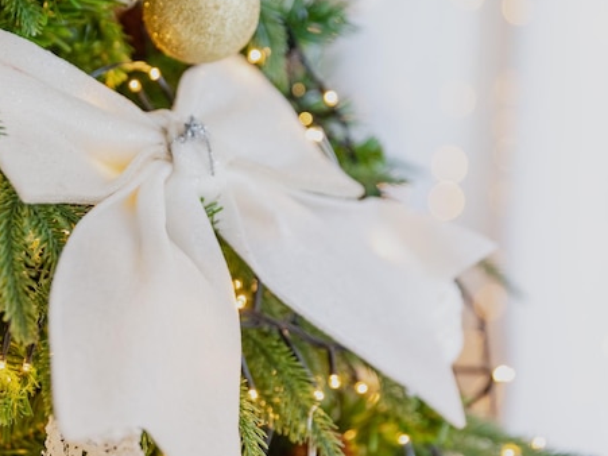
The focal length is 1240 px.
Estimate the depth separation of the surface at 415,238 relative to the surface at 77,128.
My estimate is 13.6 cm.
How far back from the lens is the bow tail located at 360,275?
The depth is 68.7 cm.
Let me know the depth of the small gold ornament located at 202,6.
Close to 65.4 cm.
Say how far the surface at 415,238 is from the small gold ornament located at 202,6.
Approximately 20.1 cm.
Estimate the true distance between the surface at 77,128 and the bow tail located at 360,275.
About 18.4 cm.
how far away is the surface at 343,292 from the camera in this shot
Maybe 67.2 cm.
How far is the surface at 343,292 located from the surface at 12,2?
That's roughly 23.2 cm.
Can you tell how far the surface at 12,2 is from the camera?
It's roughly 62.4 cm from the lens.
